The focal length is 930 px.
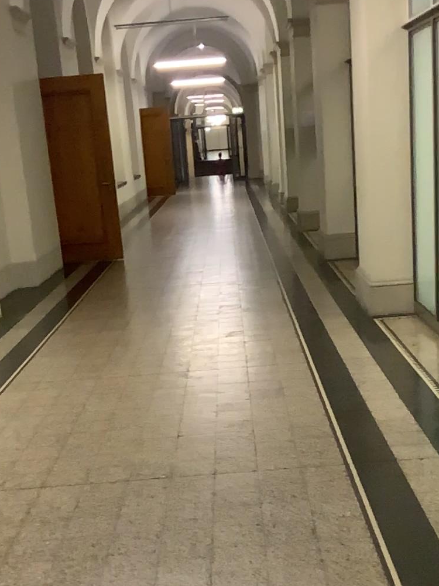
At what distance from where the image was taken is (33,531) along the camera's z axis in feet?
12.2

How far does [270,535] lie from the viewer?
3540mm

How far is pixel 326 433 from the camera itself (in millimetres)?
4694

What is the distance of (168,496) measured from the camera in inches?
158
